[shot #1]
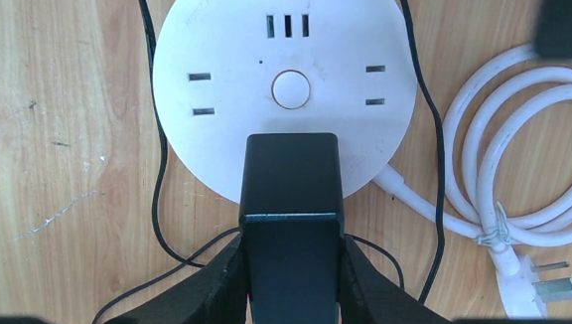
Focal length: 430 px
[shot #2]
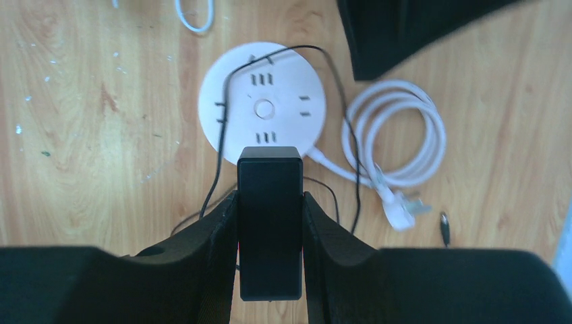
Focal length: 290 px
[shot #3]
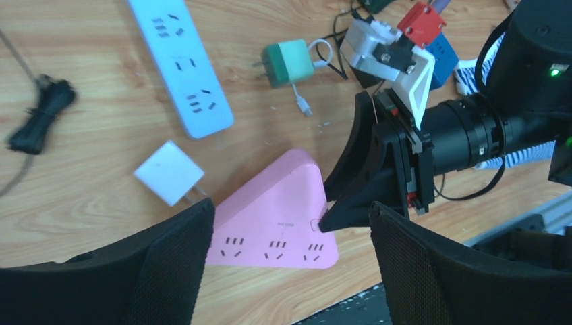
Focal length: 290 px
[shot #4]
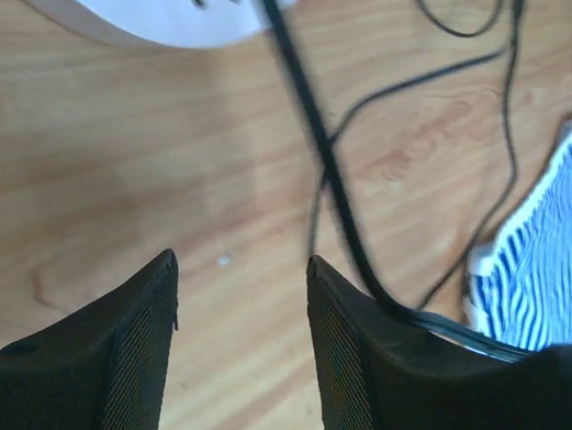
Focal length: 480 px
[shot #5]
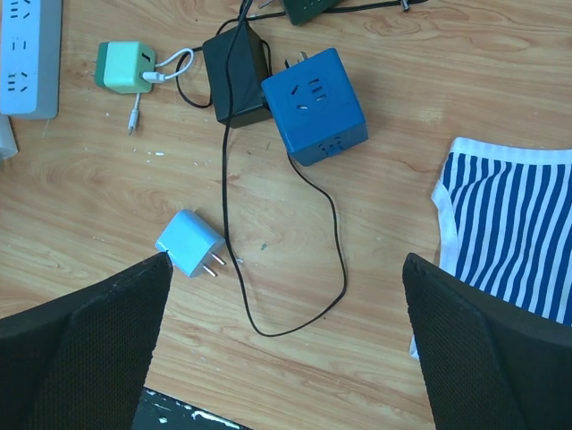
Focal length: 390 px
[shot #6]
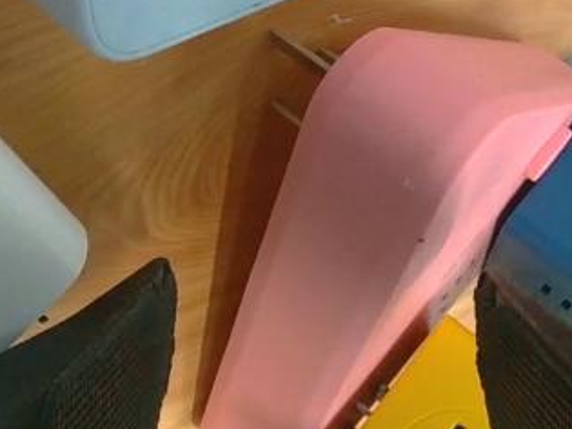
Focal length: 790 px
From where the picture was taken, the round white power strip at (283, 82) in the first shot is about 6.4 in away.
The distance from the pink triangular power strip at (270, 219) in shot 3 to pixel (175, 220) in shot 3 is 6.0 in.
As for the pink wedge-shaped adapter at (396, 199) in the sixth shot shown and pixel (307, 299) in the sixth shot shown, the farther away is pixel (307, 299) in the sixth shot shown.
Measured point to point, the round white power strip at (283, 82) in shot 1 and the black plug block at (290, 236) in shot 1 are 2.6 in apart.
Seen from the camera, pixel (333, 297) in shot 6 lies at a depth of 6.1 in.
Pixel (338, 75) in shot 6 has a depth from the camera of 5.4 in.
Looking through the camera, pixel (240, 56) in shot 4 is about 6.4 in away.
